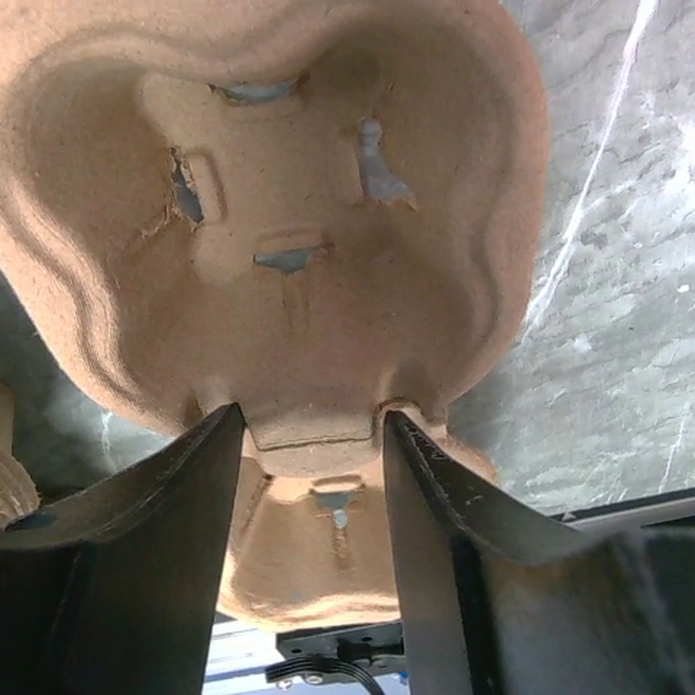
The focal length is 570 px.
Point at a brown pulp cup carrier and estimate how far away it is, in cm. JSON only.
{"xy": [265, 217], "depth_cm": 14.5}
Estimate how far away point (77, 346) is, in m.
0.12
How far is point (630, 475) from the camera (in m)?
0.24
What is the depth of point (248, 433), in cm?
14.4
